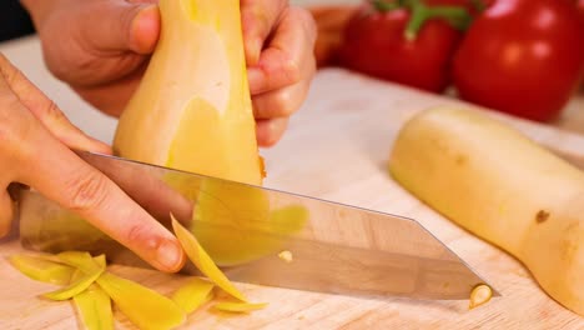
Query: Distance of the yellow peel shaving at x=204, y=260 from the lens?
Result: 46.8 centimeters
Query: The knife at x=263, y=234 is less than 96 centimeters from camera, true?
Result: Yes
Query: What depth does the camera see pixel x=243, y=143 at?
Result: 50.0 centimeters
Query: For this image, determine the depth of pixel x=394, y=258.
Result: 48.0 centimeters
Query: Does the gap between the lens and pixel x=528, y=261 exceed 23 centimeters?
Result: Yes
Query: How much distance separates the camera from pixel x=534, y=266?
Result: 50.5 centimeters
